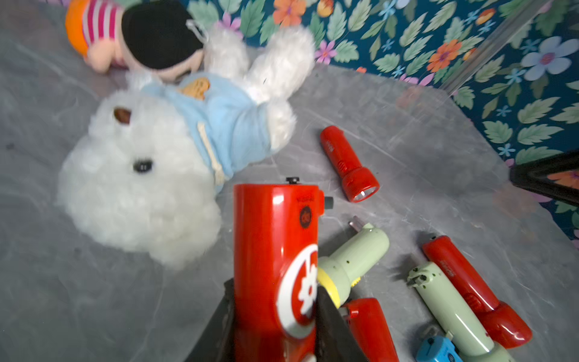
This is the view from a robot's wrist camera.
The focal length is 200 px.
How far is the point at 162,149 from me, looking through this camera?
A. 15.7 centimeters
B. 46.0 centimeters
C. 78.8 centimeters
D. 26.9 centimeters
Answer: A
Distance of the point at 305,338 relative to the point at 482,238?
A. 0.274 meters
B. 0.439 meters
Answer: B
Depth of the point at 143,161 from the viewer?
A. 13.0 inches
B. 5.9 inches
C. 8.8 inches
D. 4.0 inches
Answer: B
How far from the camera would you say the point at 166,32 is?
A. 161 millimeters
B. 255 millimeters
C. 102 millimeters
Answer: B
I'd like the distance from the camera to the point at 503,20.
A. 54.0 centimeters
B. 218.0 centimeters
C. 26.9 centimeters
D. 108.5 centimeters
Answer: A
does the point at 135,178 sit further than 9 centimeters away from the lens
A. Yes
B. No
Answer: A
